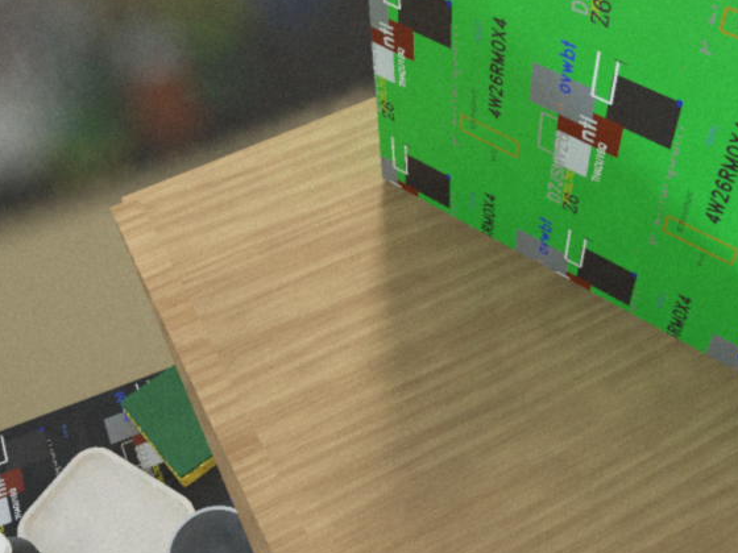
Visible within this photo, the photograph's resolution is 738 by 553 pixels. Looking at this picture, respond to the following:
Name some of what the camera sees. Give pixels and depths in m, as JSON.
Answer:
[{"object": "tray", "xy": [106, 527], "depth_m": 0.939}, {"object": "sponge", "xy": [170, 425], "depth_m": 0.977}]

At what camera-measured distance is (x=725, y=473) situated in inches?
12.49

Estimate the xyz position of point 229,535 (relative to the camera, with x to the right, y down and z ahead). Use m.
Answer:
(-0.123, 0.230, 0.860)

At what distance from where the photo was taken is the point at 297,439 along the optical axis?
33.5cm

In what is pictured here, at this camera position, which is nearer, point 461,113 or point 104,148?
point 461,113

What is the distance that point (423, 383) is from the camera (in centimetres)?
34.5

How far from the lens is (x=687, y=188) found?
29.7 cm

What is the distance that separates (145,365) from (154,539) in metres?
0.392

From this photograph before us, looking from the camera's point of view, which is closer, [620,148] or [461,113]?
[620,148]

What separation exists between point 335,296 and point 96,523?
26.21 inches

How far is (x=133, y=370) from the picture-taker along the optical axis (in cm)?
128.3

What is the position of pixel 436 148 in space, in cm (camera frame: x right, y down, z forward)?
(2.5, -4.8, 36.6)

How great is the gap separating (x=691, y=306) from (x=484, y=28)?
11.8cm

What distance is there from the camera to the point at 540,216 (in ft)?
1.158

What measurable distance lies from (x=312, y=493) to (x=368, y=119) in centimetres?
17.7

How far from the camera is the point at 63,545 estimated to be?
36.60 inches

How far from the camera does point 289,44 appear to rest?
98.9 centimetres
